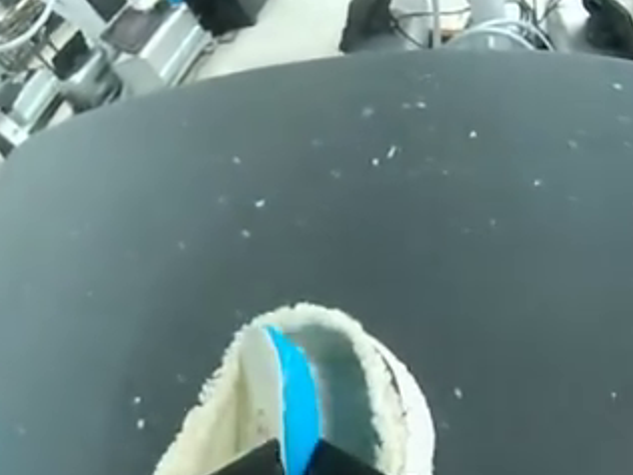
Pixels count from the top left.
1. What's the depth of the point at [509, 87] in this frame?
21.8 cm
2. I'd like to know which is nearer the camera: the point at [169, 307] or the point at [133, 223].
the point at [169, 307]
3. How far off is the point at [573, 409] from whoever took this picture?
12.7 cm
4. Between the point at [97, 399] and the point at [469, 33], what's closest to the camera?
the point at [97, 399]
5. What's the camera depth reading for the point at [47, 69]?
248.1 cm
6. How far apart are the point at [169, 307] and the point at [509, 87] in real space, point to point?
23.0 cm
